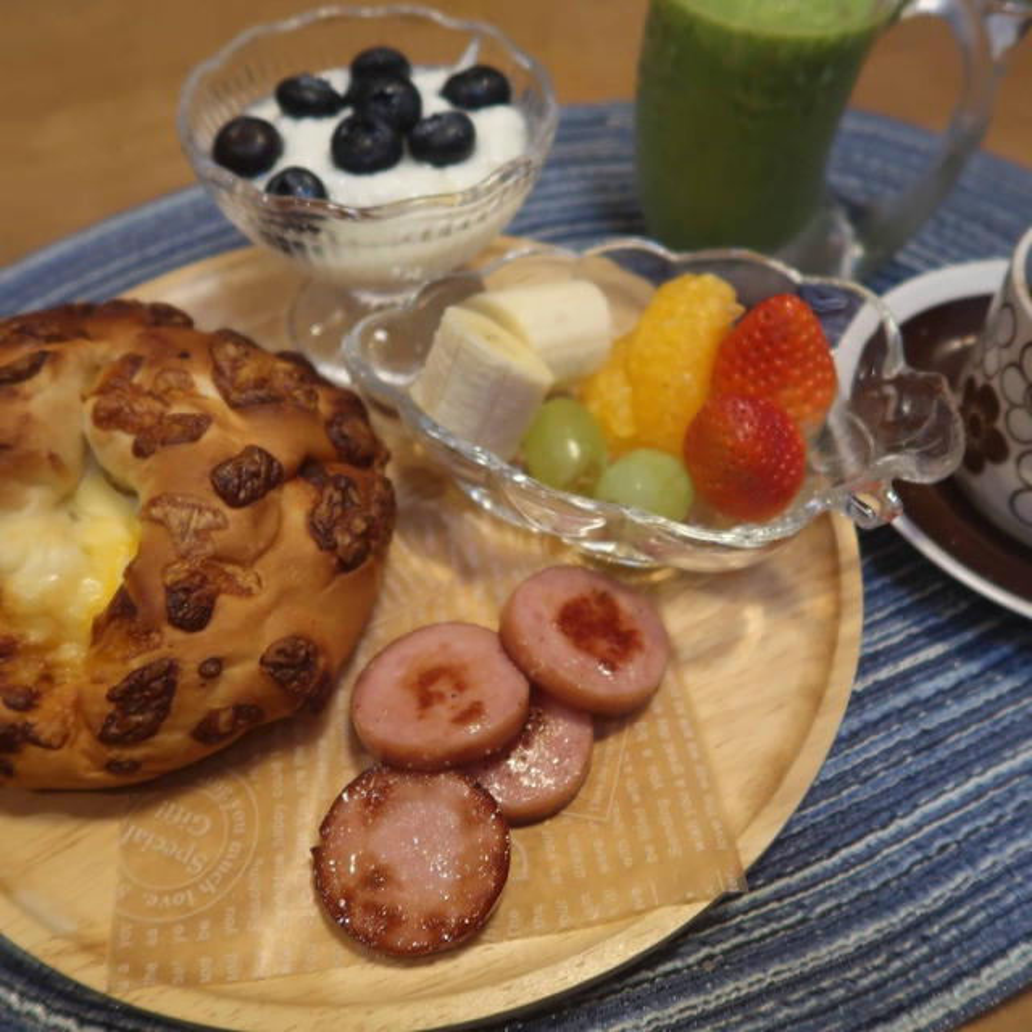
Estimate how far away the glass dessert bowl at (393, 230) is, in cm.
50.8
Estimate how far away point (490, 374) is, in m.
0.459
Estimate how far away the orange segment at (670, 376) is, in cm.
47.0
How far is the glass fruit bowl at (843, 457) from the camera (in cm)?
46.9
